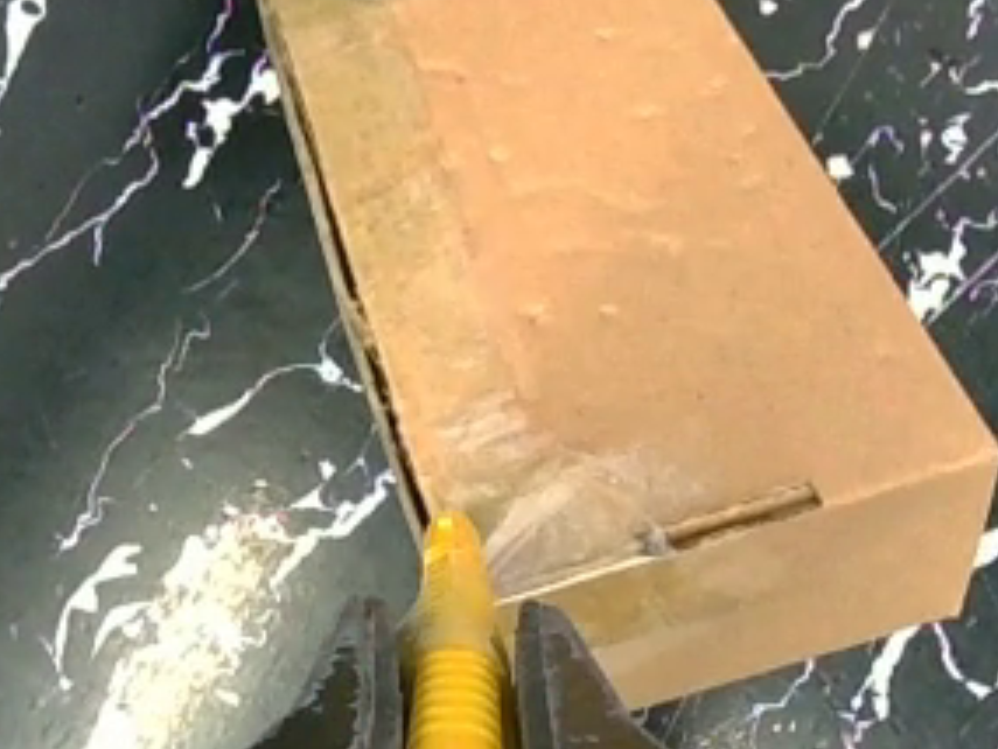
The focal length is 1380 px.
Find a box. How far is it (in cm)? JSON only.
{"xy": [639, 348], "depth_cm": 23.1}
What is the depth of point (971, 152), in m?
0.349
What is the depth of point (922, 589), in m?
0.232
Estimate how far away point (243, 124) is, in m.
0.370
